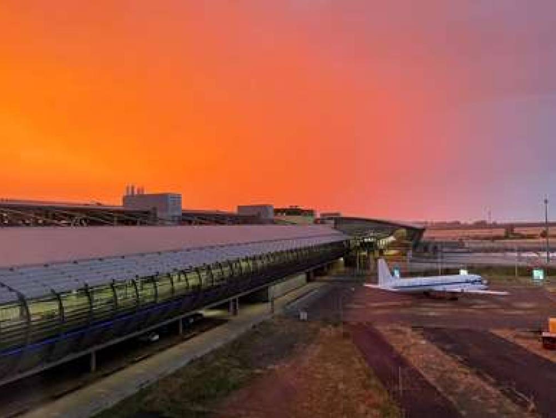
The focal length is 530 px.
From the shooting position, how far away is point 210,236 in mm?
52964

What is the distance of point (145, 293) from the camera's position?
32121 millimetres

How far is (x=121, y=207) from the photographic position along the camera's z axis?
209ft

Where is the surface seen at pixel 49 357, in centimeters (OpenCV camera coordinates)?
(-1099, 712, 2557)

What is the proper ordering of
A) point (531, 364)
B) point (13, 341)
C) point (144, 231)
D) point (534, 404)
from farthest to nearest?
point (144, 231), point (531, 364), point (534, 404), point (13, 341)

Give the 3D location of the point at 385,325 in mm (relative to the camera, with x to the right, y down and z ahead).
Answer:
(9796, 10615, 48427)

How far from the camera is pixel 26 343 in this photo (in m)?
22.8

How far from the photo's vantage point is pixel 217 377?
30287mm

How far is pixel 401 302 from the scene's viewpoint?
212ft

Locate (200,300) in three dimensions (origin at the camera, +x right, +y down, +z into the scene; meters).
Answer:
(-6.08, 7.19, 41.78)

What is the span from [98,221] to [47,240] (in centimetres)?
1604

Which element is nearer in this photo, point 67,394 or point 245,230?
point 67,394

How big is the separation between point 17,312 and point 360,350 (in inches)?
943

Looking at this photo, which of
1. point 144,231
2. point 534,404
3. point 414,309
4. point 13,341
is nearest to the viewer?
point 13,341

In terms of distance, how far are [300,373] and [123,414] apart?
11333 mm

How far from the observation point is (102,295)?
91.8ft

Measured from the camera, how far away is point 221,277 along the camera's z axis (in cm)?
4425

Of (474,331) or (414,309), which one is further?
(414,309)

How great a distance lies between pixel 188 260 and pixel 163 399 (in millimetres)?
15066

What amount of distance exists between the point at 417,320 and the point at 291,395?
2703cm

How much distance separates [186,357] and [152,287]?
5372 mm

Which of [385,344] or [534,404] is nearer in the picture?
[534,404]

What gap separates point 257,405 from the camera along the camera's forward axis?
25.9 meters
